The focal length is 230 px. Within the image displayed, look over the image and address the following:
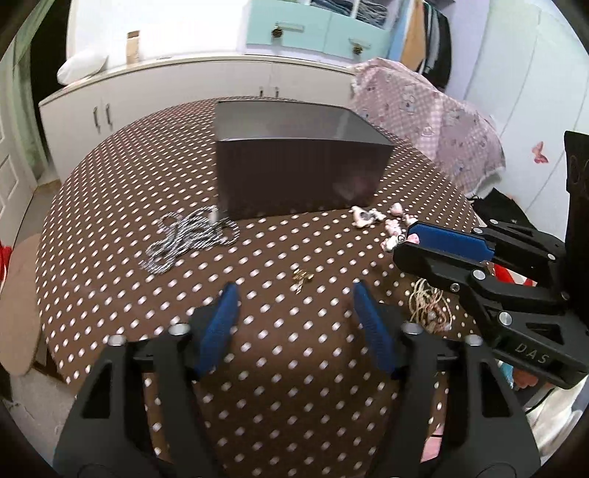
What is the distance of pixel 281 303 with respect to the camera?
13.0 centimetres

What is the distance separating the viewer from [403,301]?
0.473ft

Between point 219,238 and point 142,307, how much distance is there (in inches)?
2.88

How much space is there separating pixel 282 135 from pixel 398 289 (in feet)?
0.442

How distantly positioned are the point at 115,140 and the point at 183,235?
0.241m

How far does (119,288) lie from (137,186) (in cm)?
11.2

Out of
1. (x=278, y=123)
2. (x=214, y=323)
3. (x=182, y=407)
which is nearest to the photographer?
(x=182, y=407)

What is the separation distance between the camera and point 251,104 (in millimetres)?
181

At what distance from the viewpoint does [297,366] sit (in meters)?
0.105

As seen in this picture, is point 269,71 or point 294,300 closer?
point 294,300

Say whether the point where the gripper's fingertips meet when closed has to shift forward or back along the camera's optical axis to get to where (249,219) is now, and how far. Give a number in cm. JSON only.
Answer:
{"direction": "forward", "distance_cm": 4.3}

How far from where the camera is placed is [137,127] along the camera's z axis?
0.268m

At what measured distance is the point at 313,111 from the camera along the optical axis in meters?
0.191

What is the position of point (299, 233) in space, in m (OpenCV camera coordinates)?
(0.003, 0.004, 0.173)

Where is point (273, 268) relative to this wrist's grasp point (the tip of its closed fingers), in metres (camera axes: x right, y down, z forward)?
(-0.014, -0.008, 0.016)

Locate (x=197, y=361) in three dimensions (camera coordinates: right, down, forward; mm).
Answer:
(-33, 44, 61)

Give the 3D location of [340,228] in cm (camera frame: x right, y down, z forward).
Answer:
(3.6, 0.1, 18.4)

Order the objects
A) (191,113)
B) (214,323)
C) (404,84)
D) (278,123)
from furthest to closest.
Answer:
1. (404,84)
2. (191,113)
3. (278,123)
4. (214,323)

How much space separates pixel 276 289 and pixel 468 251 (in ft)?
0.397

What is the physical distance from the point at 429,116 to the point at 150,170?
852 millimetres

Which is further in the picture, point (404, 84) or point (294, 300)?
point (404, 84)

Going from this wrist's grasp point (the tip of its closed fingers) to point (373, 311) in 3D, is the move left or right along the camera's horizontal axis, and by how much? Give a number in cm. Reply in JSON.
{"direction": "right", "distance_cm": 3.4}

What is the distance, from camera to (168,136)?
25.5 centimetres

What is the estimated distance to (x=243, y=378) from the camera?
95 millimetres

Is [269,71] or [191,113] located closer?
[191,113]

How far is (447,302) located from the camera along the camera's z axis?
14.8 cm

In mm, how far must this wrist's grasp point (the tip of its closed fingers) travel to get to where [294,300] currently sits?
9
